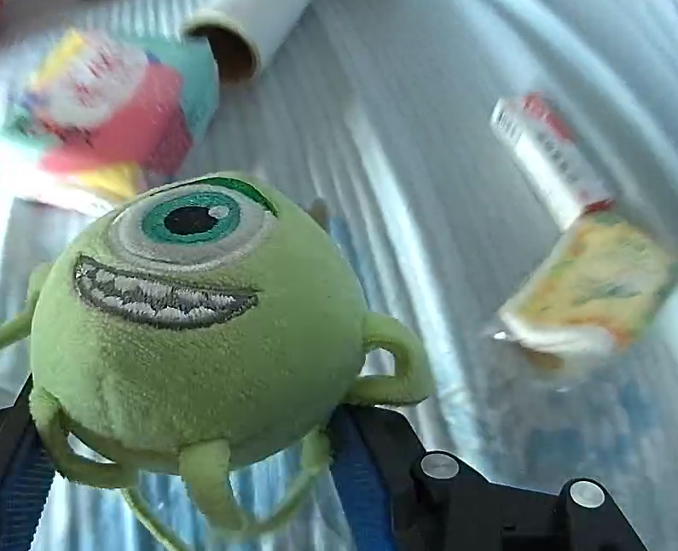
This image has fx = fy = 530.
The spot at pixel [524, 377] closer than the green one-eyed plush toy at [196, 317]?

no

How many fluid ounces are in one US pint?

16 fluid ounces

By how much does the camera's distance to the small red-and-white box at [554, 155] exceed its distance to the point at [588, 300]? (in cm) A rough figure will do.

4

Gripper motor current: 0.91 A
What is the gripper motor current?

0.91 A

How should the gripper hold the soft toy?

Gently, around its body

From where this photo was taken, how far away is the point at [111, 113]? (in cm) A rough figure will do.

18

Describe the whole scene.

A gripper holds a round green plush toy with a big eye and a toothy grin above a shiny, rippled, pale blue surface. Behind it are a colorful package and the open end of a pale tube. On the right lie a narrow white and red box and a yellowish item in clear wrapping.

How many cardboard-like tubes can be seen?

One

